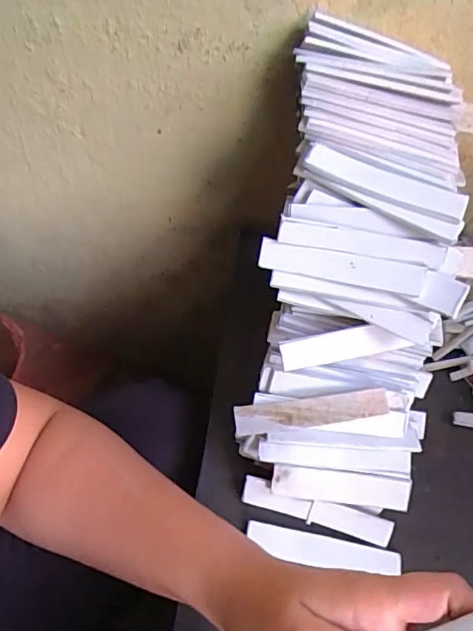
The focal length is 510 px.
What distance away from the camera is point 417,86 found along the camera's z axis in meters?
0.338

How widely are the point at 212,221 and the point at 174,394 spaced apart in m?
0.200

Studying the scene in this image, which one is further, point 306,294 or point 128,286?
point 128,286

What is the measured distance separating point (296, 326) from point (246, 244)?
21.5cm

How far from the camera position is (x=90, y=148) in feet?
1.595

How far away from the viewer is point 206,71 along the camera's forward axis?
0.406 meters

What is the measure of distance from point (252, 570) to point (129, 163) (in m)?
0.385

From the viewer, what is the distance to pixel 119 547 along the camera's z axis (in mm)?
294

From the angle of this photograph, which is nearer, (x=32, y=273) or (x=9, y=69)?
(x=9, y=69)

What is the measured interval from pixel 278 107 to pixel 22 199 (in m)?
0.305

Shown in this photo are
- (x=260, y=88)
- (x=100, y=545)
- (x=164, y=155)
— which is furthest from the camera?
(x=164, y=155)

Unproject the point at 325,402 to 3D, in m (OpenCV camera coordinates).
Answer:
(0.062, 0.060, 0.353)

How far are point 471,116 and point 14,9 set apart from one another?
1.148 feet

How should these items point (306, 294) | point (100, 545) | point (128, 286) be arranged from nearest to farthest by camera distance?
1. point (100, 545)
2. point (306, 294)
3. point (128, 286)

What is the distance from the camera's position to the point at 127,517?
0.299 m

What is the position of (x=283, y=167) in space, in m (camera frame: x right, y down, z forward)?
(0.044, -0.138, 0.473)

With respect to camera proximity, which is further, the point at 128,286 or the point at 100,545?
the point at 128,286

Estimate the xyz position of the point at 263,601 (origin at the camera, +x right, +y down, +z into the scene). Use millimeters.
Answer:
(13, 131, 232)

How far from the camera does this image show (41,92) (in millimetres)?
444

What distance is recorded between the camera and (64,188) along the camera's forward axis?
1.751 feet

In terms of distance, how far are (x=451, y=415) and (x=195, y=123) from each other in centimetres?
33.0

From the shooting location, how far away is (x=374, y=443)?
1.173 feet

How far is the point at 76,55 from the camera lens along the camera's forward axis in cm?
41.2
